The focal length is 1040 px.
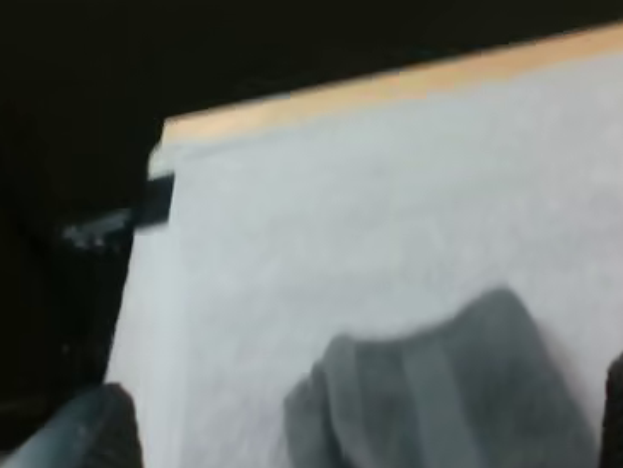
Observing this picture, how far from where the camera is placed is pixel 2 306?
135.2 cm

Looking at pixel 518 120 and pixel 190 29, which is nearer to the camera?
pixel 518 120

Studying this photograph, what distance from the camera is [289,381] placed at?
586 mm

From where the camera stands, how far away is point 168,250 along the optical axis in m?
0.721

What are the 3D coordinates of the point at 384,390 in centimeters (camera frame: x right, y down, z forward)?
(3.8, 8.0, 53.8)

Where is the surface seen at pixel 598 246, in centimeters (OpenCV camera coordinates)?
(16.7, 0.7, 60.7)

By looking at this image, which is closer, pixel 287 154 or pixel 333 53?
pixel 287 154

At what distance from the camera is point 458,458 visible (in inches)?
19.05

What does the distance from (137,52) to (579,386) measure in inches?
28.10

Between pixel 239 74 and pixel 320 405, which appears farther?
pixel 239 74

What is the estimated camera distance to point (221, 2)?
106.3 cm

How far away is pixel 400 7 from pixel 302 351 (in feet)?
1.780

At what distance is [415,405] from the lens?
52.4 centimetres

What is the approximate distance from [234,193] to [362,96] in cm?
14.0

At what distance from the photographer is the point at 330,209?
708mm

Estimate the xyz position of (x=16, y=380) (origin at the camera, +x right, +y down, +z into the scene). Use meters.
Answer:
(-0.403, 0.199, 1.434)

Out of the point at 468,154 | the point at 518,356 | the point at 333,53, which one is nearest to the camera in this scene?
the point at 518,356

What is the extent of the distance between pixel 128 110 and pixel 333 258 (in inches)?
21.74

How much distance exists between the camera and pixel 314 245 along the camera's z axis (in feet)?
2.231

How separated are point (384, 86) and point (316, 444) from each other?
38.7 cm

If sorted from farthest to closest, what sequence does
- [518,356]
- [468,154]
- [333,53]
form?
[333,53] > [468,154] > [518,356]

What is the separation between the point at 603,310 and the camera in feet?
1.858

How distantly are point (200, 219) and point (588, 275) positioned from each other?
281 mm
